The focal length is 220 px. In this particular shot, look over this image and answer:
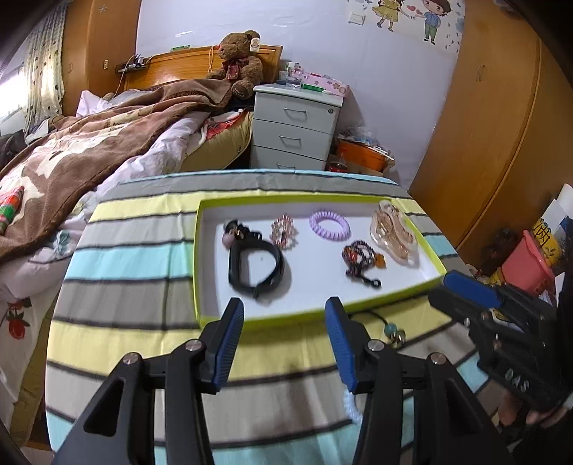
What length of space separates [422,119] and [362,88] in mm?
432

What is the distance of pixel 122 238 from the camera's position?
22.3 centimetres

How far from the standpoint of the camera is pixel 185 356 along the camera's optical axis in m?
0.07

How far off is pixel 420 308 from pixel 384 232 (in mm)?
107

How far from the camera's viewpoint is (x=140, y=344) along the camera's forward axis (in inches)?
5.80

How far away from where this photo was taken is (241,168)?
3.706 ft

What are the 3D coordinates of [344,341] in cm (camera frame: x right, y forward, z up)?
(2.5, 8.4, -4.0)

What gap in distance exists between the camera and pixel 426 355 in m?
0.17

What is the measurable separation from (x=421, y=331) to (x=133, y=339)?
11.40 inches

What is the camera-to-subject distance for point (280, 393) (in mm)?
145

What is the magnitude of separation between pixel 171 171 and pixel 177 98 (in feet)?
1.67

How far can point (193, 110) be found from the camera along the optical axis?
0.70 m

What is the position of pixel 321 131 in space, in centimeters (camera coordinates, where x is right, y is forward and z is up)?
(17.4, 89.0, 51.7)

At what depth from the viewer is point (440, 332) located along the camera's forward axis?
19.5cm

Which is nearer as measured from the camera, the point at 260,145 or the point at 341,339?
the point at 341,339

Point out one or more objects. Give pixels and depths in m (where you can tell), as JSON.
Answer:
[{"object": "white nightstand", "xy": [293, 128], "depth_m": 0.911}, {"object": "dark beaded cord bracelet", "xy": [359, 258]}, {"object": "teal bead", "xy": [392, 330], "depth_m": 0.184}, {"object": "pale spiral hair tie", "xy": [353, 408]}, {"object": "black wristband", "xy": [255, 266], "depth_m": 0.225}, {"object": "purple spiral hair tie", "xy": [329, 222]}]

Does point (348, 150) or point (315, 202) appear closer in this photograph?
point (315, 202)

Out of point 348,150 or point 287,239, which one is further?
point 348,150
